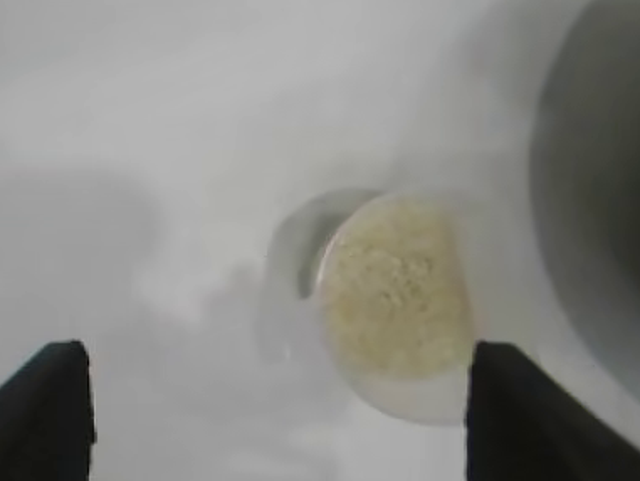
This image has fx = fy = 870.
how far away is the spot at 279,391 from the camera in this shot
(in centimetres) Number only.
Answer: 31.7
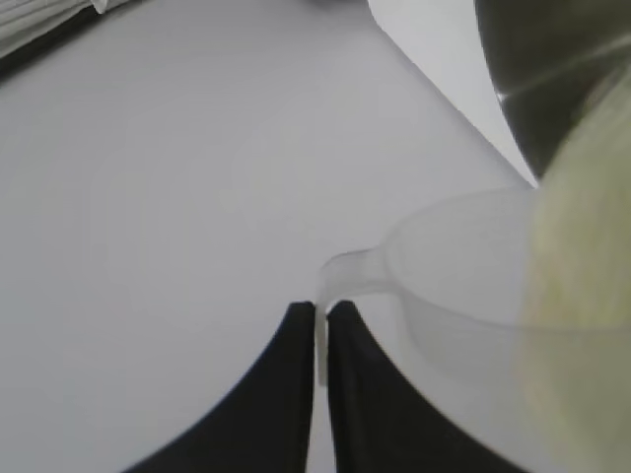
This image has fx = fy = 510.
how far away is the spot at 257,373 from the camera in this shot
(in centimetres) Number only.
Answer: 9.0
